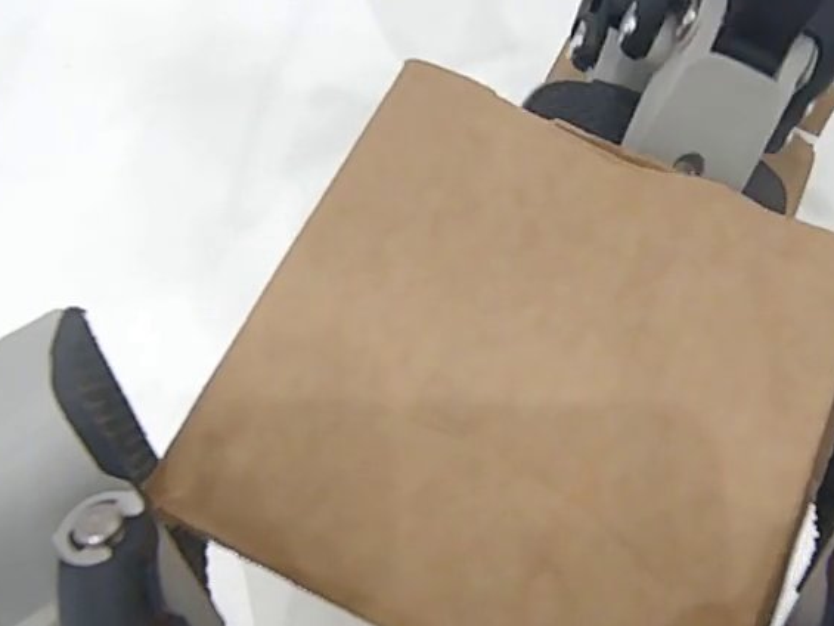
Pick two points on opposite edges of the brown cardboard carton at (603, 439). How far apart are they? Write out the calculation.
Actual size ≈ 8.1 cm
Edge pixels: (262, 298), (799, 520)
Size in the image = √((799 - 262)² + (520 - 298)²) = 581 px
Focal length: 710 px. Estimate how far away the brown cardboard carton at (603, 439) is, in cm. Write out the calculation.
Distance = focal length · actual size / size in the image = 710 · 8.1 / 581 = 9.9 cm
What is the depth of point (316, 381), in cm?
9.8
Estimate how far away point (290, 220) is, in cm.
19.7
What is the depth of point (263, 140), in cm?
20.6
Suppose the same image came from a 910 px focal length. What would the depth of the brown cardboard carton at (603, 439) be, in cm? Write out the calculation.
Distance = focal length · actual size / size in the image = 910 · 8.1 / 581 = 12.7 cm
